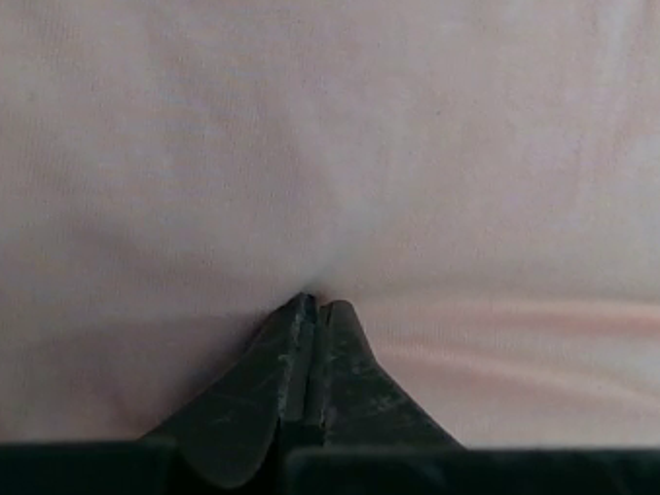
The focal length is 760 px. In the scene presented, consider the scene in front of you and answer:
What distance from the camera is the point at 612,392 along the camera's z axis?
7.19 inches

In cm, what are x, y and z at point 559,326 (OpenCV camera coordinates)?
(5.3, 1.8, 17.3)

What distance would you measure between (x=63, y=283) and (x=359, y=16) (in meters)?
0.072

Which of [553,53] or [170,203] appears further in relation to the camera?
[553,53]

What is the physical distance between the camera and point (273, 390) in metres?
0.094

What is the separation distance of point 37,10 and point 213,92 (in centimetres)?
3.1

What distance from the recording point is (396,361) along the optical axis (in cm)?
15.3

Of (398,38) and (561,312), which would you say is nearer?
(398,38)

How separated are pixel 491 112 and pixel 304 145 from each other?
4.3 cm

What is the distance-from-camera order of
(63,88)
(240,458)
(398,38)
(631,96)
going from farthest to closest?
(631,96)
(398,38)
(63,88)
(240,458)

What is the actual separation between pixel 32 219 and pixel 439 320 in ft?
0.265

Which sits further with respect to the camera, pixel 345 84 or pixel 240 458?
pixel 345 84

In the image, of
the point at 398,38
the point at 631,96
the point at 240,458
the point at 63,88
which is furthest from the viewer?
the point at 631,96

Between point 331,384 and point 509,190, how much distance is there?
3.26 inches

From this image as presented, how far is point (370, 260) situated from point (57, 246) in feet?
0.190

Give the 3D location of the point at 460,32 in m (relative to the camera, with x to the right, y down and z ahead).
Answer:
(0.026, -0.043, 0.151)

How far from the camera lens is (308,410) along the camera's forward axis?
0.090 metres

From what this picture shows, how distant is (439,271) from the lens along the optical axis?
0.516ft

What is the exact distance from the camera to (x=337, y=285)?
14.7cm

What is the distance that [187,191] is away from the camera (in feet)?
0.441

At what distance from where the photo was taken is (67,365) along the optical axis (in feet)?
0.451

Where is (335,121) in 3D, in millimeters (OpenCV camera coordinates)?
(1, -24, 144)

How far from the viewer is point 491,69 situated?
15.6 centimetres
